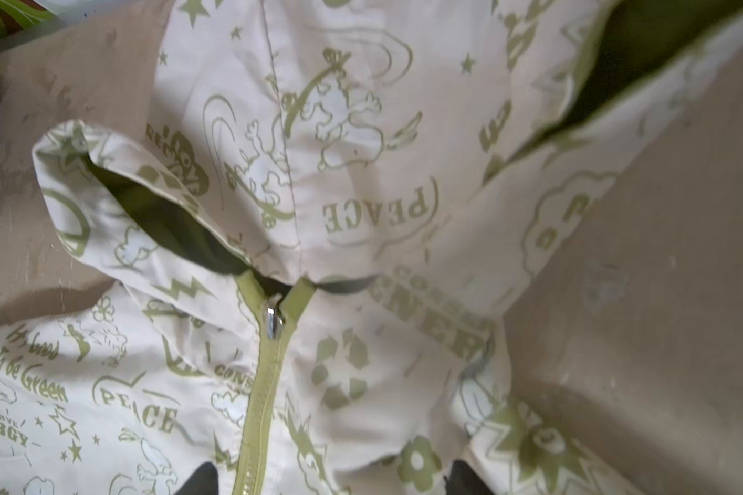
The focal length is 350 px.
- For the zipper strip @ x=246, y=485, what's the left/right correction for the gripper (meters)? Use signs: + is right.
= -0.045
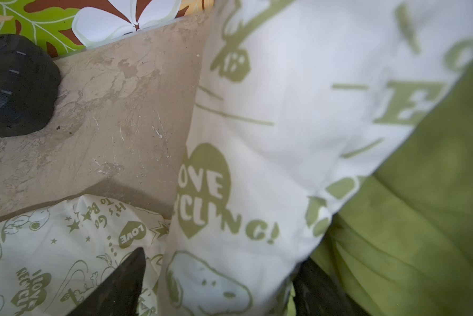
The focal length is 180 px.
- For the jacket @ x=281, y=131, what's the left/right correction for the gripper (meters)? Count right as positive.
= 0.019
